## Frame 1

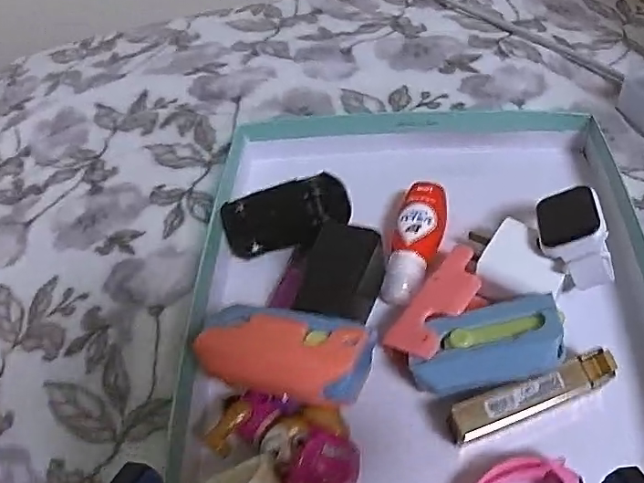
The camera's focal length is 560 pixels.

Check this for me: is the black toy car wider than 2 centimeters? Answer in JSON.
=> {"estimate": true}
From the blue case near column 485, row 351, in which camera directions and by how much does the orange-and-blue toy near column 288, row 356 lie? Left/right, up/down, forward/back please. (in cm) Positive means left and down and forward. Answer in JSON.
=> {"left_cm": 8.2, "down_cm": 0.0, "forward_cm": -1.7}
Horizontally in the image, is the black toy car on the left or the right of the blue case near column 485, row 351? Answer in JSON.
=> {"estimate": "left"}
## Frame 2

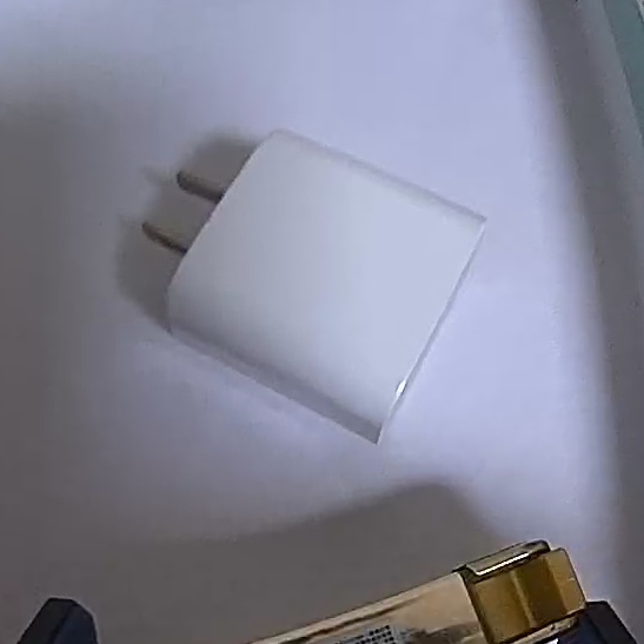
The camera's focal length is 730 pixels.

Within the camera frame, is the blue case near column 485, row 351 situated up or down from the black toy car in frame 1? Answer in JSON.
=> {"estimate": "down"}
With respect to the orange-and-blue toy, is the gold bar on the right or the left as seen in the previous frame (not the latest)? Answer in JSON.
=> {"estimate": "right"}
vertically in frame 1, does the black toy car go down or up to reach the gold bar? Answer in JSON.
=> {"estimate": "down"}
